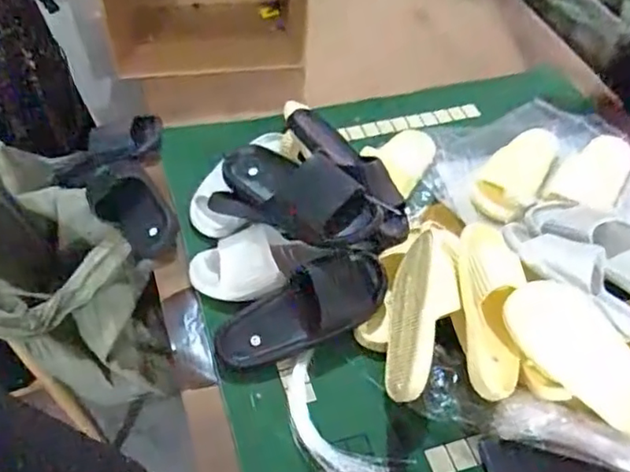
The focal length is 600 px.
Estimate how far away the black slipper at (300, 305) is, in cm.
86.9
